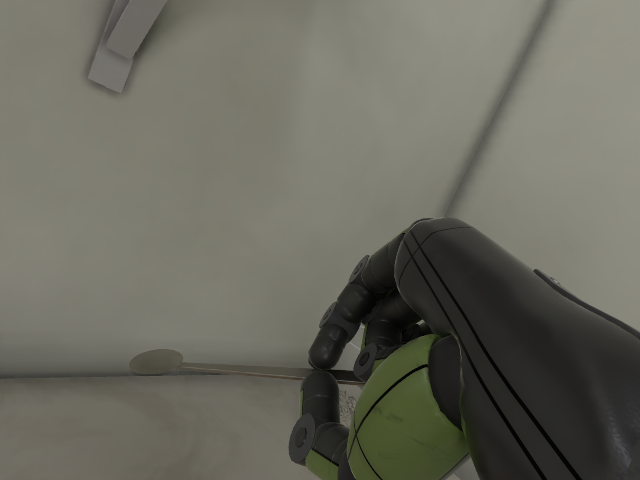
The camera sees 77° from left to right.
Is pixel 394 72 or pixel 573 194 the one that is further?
pixel 573 194

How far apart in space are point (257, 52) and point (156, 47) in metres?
0.09

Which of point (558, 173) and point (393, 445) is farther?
point (558, 173)

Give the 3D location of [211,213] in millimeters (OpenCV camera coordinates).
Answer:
(-107, -26, 398)

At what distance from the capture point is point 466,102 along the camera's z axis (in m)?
0.59

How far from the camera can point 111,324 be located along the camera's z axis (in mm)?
376

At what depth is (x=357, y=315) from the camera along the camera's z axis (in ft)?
0.59

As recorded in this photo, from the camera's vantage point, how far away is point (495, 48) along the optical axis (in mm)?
585

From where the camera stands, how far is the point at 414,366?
0.313ft

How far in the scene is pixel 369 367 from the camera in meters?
0.15

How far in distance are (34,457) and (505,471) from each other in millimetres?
327

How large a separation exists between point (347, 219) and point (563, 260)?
29.1 centimetres

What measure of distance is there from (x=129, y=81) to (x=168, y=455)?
11.79 inches

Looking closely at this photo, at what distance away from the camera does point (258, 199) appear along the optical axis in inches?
16.79

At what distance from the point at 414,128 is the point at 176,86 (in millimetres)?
320

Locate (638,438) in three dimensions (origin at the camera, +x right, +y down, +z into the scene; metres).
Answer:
(0.047, 0.029, 0.060)

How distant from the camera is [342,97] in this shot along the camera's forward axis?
445mm

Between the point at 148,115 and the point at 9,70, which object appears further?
the point at 148,115

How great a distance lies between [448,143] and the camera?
0.60m

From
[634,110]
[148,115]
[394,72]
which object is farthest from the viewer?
[634,110]

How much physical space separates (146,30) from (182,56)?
0.142 feet

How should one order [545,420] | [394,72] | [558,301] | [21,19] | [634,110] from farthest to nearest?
1. [634,110]
2. [394,72]
3. [21,19]
4. [558,301]
5. [545,420]

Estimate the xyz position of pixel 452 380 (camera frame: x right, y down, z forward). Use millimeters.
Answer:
(29, 31, 89)
